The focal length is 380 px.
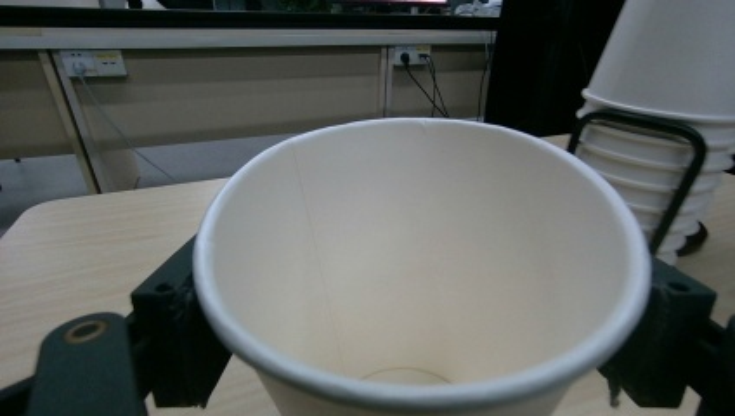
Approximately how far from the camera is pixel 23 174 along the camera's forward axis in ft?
5.438

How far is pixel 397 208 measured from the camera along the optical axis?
128mm

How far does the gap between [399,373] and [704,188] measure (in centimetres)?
21.7

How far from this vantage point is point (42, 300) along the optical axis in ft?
0.829

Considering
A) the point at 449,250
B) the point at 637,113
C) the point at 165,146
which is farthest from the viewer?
the point at 165,146

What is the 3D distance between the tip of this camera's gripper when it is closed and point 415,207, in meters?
0.018

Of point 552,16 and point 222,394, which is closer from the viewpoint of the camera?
point 222,394

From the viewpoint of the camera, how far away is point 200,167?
1.583 meters

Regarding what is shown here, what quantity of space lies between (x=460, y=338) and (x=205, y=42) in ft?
4.828

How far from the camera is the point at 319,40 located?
1441 millimetres

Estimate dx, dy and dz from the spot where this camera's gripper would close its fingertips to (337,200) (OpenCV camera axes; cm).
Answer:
(-1.9, -1.0, 0.3)

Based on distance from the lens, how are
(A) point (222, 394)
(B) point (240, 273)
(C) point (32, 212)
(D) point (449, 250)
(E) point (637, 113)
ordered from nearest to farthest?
1. (B) point (240, 273)
2. (D) point (449, 250)
3. (A) point (222, 394)
4. (E) point (637, 113)
5. (C) point (32, 212)

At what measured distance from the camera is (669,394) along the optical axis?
0.068 m

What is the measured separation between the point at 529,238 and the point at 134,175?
1.712 metres

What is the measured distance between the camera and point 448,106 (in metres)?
1.753

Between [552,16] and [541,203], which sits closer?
[541,203]

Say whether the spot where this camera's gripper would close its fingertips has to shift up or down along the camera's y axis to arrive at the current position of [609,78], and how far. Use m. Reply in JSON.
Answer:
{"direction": "up", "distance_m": 0.088}

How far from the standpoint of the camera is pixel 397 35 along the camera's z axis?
5.004ft

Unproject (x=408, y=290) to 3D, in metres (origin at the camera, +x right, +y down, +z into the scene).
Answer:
(0.016, 0.031, 0.144)

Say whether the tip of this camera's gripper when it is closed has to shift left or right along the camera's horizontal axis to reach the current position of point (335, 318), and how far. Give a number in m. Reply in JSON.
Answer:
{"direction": "left", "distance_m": 0.021}

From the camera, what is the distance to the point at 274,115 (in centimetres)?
154.4

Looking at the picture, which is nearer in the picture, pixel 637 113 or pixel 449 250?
pixel 449 250

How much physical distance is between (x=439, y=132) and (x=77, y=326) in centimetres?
9.6

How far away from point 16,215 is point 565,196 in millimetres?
1835

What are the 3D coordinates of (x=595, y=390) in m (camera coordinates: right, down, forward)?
(0.125, 0.100, 0.205)

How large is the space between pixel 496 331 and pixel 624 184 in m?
0.175

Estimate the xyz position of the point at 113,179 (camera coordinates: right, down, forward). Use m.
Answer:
(-0.925, -0.106, 1.360)
